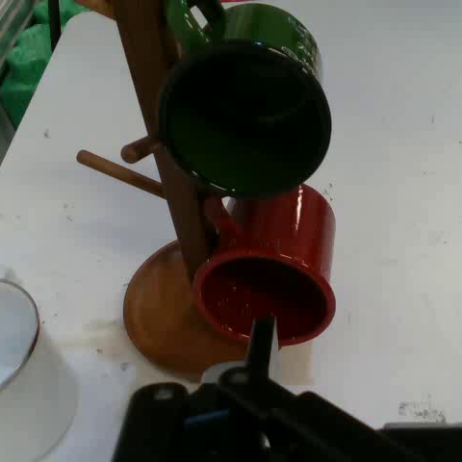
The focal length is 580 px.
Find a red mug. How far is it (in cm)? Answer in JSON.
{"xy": [269, 267], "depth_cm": 47.5}
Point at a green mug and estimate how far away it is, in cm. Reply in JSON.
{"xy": [244, 117], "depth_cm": 37.7}
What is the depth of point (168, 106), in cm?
30.2
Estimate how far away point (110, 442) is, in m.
0.43
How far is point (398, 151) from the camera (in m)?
0.63
